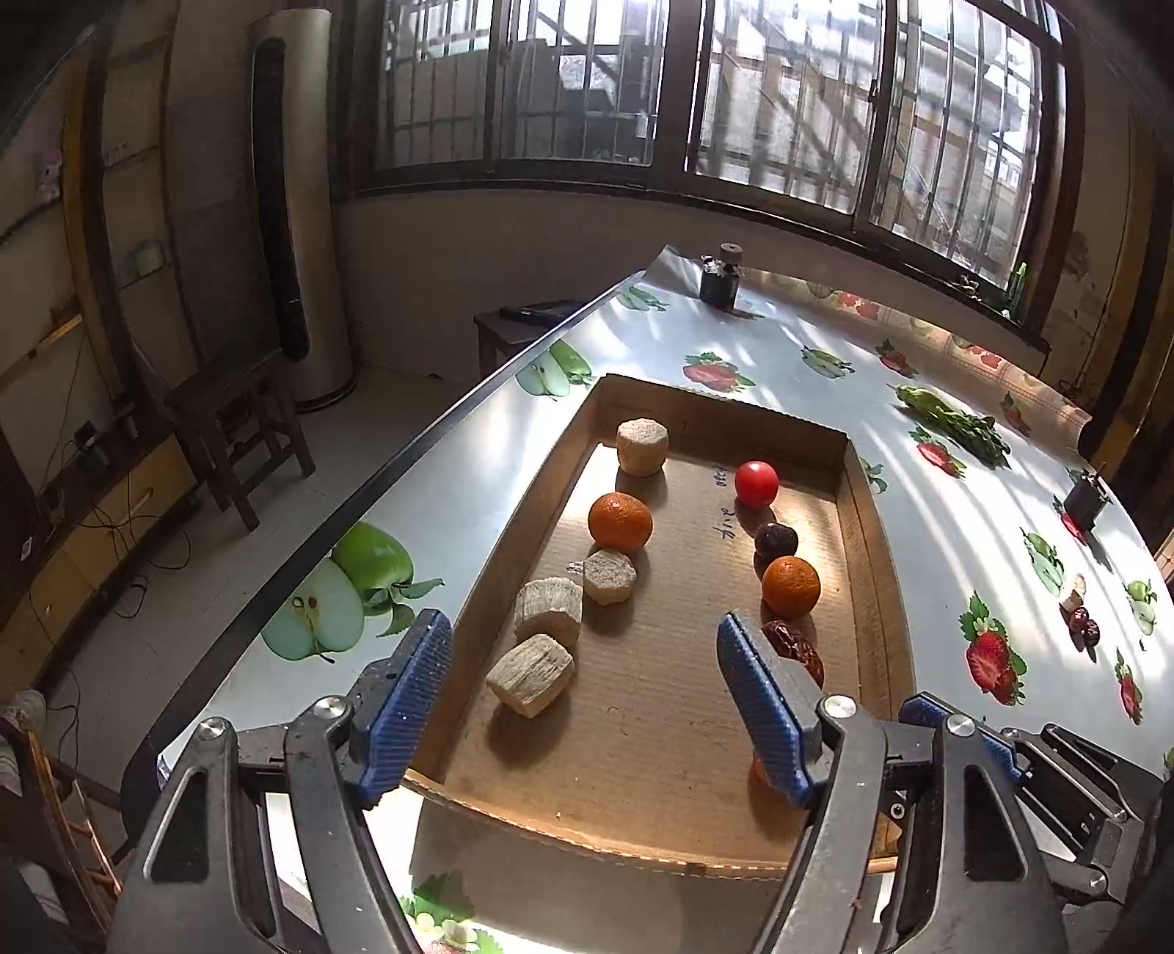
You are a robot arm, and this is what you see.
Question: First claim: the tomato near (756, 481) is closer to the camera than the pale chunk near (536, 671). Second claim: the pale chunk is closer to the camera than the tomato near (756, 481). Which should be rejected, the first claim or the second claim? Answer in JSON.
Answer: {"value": "the first claim"}

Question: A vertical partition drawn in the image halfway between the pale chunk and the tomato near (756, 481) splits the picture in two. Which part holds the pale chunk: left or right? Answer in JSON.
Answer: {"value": "left"}

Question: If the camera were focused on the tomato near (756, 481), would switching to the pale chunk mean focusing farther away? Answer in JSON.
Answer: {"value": "no"}

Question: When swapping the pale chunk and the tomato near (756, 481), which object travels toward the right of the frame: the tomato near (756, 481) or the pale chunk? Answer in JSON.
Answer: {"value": "the pale chunk"}

